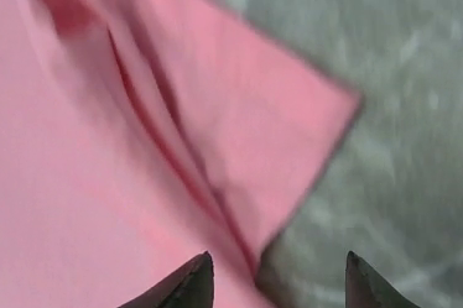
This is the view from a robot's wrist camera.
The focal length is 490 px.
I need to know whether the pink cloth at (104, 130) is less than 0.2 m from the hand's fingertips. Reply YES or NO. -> YES
